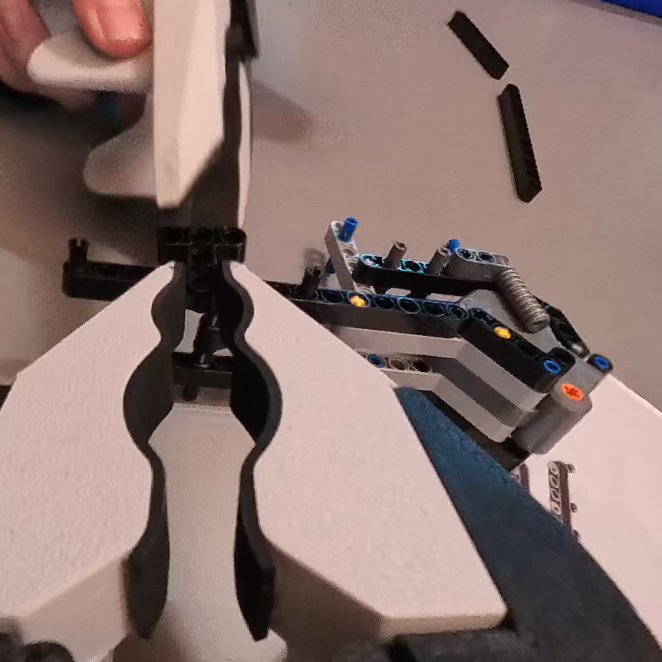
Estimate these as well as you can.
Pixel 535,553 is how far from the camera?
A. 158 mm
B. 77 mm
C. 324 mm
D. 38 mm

B

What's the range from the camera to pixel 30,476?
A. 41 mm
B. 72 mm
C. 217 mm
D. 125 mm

B

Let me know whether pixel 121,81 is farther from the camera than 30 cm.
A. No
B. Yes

A

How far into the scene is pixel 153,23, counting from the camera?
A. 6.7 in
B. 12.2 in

A

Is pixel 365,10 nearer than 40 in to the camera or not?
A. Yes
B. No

A

